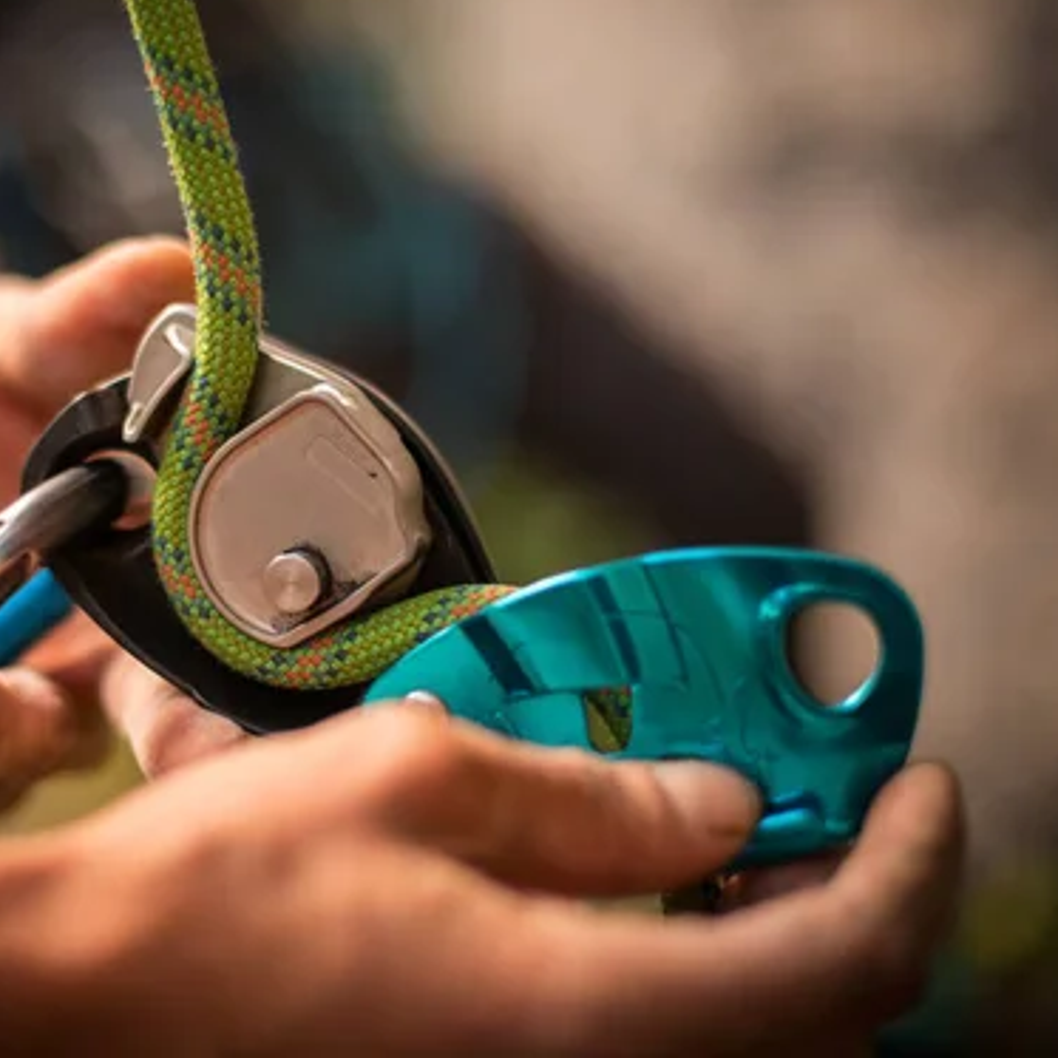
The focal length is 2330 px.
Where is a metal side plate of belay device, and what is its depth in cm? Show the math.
Location: (262, 517)
Endpoints: (24, 483), (483, 551)
Size in pixels = √((483 - 24)² + (551 - 483)²) = 464 px
True size ≈ 7.0 cm
Distance = focal length × true size / size in pixels = 2330 × 7.0 / 464 = 35.2 cm
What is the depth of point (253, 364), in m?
0.356
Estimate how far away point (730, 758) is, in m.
0.313
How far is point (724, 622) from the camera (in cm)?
31.1
